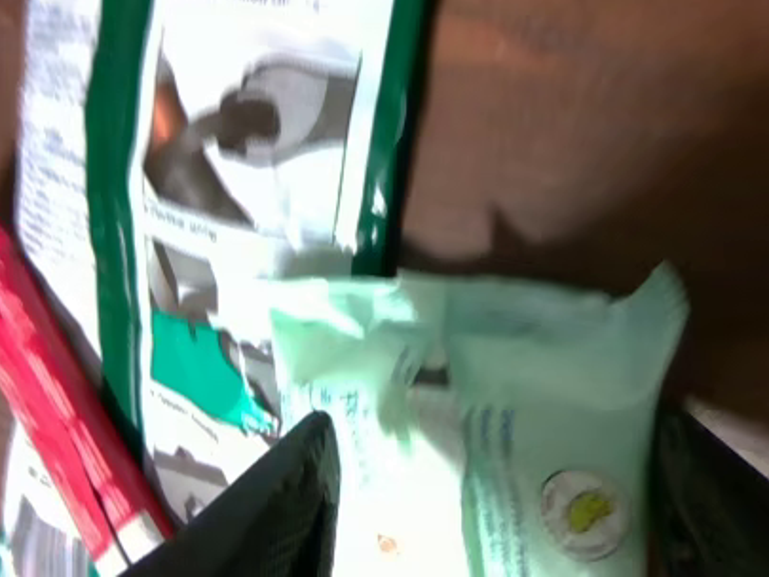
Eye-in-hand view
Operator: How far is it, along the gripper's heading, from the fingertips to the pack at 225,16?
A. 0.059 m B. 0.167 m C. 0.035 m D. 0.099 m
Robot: A
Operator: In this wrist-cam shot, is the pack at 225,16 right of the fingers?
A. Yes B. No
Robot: B
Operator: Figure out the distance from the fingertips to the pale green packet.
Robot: 0.014 m.
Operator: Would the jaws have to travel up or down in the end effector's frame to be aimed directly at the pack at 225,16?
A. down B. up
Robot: B
